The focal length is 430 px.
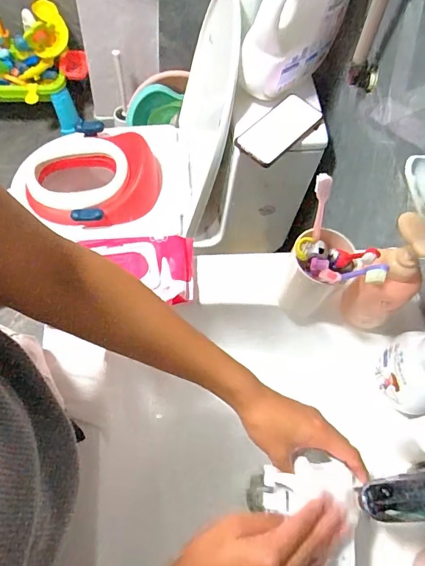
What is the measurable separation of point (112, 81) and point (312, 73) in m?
0.916

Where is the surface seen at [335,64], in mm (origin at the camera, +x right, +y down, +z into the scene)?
(215, -392, 767)

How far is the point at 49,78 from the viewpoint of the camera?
140.1 centimetres

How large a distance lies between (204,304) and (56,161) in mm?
696

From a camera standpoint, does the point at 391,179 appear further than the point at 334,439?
Yes

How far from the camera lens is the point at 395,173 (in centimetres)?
60.5

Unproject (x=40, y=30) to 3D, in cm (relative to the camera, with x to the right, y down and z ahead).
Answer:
(-56.8, -82.7, 133.5)

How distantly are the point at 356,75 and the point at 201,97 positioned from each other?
45.0 cm

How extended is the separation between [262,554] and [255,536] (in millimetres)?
14

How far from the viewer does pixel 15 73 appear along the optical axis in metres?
1.391

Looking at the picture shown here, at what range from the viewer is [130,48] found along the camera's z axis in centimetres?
135.5

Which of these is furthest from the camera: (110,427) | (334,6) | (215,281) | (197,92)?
(197,92)

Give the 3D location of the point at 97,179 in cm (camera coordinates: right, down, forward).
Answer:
(-30.3, -27.0, 108.1)

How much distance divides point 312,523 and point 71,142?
0.964 m

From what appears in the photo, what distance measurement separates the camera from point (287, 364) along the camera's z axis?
64.5cm

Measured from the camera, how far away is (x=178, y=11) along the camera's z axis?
1196 mm

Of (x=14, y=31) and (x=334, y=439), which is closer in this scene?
(x=334, y=439)

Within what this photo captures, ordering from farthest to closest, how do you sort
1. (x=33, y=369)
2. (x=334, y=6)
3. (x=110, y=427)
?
(x=334, y=6) > (x=110, y=427) > (x=33, y=369)

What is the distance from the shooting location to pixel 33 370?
1.160 ft

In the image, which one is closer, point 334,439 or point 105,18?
point 334,439

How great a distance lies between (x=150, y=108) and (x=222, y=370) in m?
1.256

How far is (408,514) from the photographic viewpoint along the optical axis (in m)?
0.379

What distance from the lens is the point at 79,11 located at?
1319 mm
